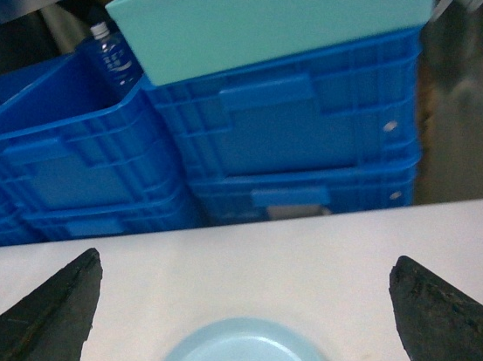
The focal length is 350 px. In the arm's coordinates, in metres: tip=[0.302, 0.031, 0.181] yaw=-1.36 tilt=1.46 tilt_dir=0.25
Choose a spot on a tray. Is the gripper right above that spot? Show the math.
Tray: at (243, 359)
Spot straight below the gripper: below the picture
Error right in the picture: about -0.072 m
Error up in the picture: about 0.102 m
Picture right, in the arm's axes = (cos(yaw), sin(yaw)) = (cos(-1.36), sin(-1.36)) = (0.209, -0.978)
Picture up, in the arm's axes = (-sin(yaw), cos(yaw)) = (0.978, 0.209)
Move = error right * picture right + error up * picture up = -0.072 * (0.209, -0.978) + 0.102 * (0.978, 0.209) = (0.085, 0.092) m
Target = tip + move = (0.302, 0.031) + (0.085, 0.092) = (0.387, 0.123) m
Distance to move = sqrt(0.085^2 + 0.092^2) = 0.125 m
Lined up (within 0.02 m)? 0.125 >= 0.02, so no
